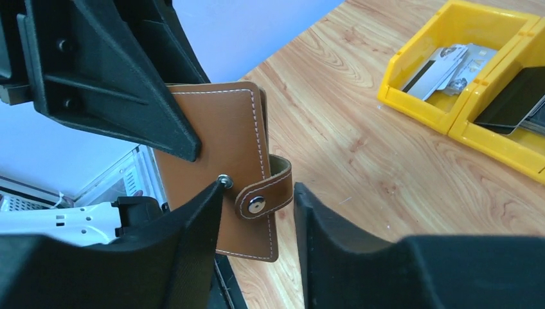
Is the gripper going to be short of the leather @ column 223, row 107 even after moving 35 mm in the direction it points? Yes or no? no
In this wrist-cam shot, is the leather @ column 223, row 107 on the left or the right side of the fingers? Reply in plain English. Going by the photo, left.
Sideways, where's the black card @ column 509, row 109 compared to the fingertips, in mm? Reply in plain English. Maybe 322 mm to the right.
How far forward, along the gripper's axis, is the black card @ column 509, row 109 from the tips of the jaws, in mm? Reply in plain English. I'd say 197 mm.
